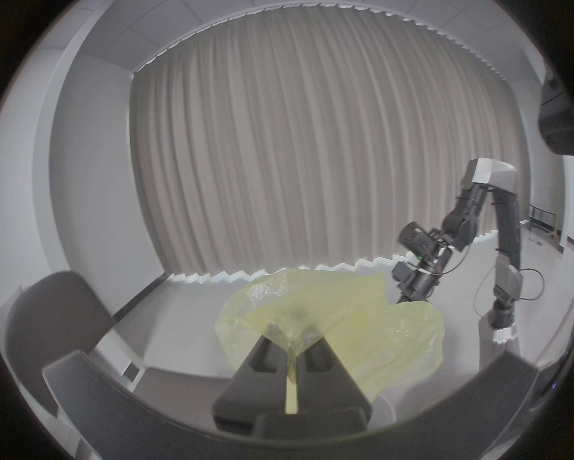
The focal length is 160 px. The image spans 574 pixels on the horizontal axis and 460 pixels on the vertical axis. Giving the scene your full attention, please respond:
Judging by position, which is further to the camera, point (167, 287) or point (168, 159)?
point (167, 287)

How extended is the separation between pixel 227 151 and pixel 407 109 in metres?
1.653

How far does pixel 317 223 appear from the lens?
133.2 cm

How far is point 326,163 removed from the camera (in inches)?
45.50

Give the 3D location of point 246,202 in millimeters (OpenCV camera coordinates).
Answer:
(-362, -254, 1344)

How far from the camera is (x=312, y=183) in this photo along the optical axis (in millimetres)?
1227

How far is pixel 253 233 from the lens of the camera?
4.651ft

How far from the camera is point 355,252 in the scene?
1.378 metres

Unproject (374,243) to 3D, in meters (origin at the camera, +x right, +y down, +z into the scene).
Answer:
(0.801, 0.112, 1.317)

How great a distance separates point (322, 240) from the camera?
1.374 m

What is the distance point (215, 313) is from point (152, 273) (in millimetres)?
1116

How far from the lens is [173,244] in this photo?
4.903 feet

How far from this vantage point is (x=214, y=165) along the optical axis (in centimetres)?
126.8

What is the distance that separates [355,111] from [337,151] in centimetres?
38.2

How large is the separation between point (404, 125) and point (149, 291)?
10.217 feet

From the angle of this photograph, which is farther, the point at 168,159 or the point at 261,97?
the point at 168,159

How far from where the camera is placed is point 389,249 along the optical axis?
4.319ft

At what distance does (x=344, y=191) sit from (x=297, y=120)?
2.255 ft

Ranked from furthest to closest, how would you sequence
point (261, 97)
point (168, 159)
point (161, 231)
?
point (161, 231), point (168, 159), point (261, 97)

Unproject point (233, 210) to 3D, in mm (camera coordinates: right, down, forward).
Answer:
(-480, -177, 1336)

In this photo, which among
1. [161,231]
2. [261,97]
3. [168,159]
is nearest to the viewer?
[261,97]

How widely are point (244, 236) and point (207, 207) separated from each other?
445mm
